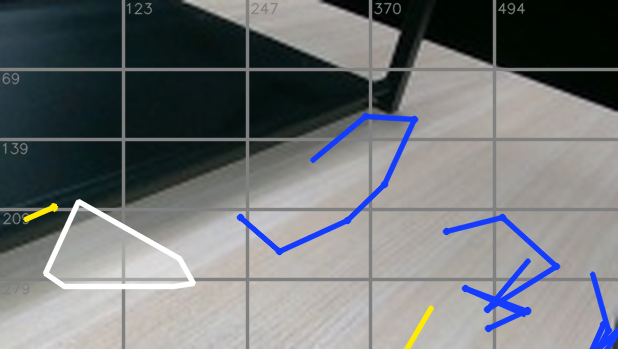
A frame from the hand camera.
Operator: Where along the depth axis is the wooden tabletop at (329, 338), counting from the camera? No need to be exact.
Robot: ~23 cm
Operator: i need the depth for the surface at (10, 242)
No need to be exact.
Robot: ~22 cm
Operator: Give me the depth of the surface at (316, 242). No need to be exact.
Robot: ~28 cm
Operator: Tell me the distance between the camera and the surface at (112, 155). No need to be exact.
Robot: ~29 cm
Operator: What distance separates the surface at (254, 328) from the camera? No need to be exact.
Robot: ~22 cm
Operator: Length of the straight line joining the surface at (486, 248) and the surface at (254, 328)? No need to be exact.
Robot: ~13 cm
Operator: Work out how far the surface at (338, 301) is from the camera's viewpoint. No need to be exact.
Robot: ~25 cm
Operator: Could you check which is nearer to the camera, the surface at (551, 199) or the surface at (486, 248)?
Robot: the surface at (486, 248)
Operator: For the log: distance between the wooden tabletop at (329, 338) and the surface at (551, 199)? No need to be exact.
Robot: ~20 cm
